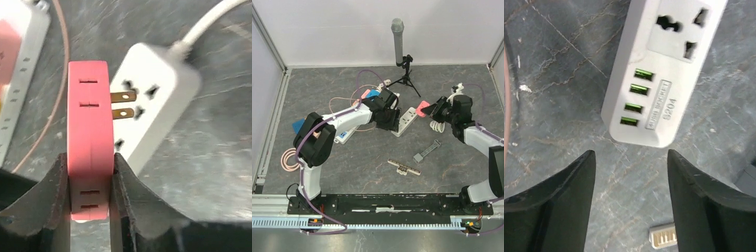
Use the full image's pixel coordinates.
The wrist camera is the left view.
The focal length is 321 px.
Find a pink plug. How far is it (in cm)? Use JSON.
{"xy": [88, 137], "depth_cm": 11.5}
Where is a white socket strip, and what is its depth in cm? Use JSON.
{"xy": [152, 100], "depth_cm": 22.0}
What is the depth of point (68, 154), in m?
0.12
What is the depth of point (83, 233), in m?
0.32
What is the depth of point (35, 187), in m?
0.10
